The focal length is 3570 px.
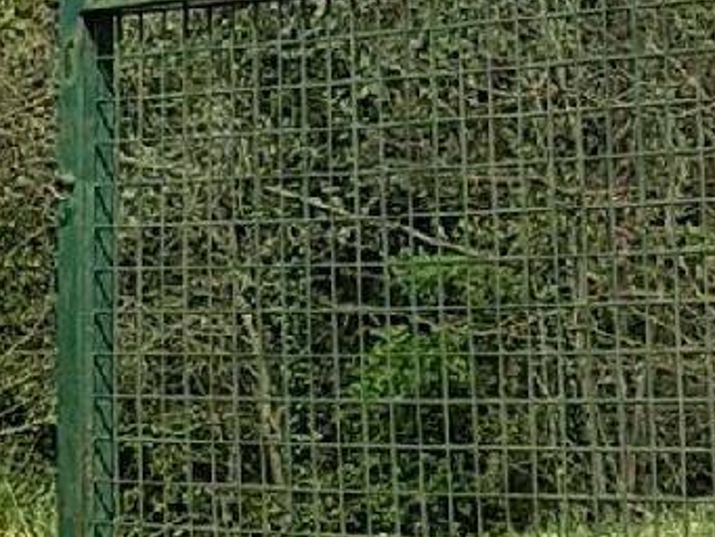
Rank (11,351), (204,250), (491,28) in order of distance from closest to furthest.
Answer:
(491,28), (204,250), (11,351)

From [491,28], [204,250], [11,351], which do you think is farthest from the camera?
[11,351]

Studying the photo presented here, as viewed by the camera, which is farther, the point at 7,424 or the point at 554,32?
the point at 7,424

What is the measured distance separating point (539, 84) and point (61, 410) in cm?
83

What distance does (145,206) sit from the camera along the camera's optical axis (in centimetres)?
529

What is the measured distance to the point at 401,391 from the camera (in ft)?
17.8

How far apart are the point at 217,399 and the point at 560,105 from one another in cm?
62

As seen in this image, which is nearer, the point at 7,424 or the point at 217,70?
the point at 217,70

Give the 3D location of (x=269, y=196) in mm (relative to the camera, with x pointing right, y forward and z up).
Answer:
(-142, 5801, 117)

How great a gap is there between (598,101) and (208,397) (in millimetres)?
654

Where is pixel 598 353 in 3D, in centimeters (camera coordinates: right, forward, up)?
(27, 418, -10)

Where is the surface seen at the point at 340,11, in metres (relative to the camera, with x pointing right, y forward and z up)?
(-0.02, 5.06, 0.36)

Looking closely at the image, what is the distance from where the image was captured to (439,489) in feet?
15.4

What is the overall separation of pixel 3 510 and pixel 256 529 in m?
6.24

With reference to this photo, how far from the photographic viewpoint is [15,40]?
50.4 feet

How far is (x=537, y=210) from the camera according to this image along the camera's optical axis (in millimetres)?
4412

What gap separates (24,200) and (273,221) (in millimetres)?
11168

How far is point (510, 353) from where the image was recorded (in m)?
4.53

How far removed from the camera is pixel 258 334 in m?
4.85

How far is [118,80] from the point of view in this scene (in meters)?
5.08

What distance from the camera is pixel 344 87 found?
15.8 ft

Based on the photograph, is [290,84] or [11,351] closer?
[290,84]

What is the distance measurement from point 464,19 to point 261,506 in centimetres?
83
